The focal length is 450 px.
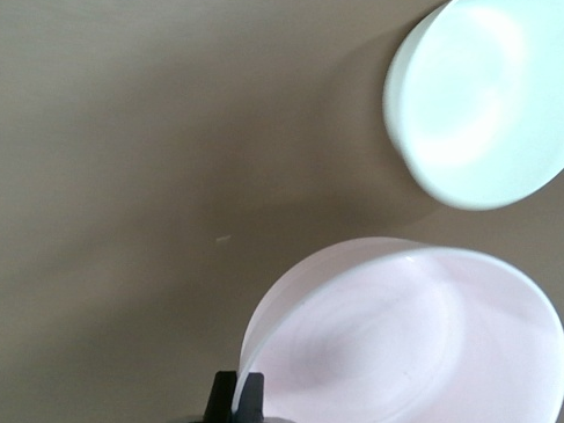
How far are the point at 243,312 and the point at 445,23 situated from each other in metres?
0.21

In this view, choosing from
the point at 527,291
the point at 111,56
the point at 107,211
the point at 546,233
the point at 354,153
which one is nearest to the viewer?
the point at 527,291

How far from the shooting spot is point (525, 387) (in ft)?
0.58

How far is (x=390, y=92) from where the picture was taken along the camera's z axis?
0.881 feet

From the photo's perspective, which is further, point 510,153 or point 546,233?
point 546,233

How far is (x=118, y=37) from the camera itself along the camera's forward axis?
0.23 m

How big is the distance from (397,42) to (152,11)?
0.448ft

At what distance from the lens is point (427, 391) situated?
8.07 inches

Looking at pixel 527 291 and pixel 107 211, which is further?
pixel 107 211

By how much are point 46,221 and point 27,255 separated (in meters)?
0.03

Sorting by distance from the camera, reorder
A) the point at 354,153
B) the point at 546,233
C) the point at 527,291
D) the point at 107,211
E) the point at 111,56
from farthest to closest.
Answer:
the point at 546,233 > the point at 354,153 > the point at 107,211 > the point at 111,56 > the point at 527,291

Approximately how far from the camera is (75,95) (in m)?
0.23

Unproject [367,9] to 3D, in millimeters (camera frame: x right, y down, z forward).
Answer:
(47, -111, 252)

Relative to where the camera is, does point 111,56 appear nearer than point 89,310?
Yes

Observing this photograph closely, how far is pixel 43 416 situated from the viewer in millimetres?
295

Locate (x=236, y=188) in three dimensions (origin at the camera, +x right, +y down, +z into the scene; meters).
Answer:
(-0.028, -0.014, 0.272)

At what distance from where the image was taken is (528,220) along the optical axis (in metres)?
0.33

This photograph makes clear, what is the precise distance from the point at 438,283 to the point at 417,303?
1.3cm

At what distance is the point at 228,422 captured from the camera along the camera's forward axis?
0.12 m

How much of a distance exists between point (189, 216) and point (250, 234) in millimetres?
41

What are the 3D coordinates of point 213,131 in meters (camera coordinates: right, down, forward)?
(-0.039, -0.045, 0.256)

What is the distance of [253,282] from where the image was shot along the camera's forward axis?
29.7 centimetres

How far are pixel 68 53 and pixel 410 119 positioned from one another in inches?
7.55
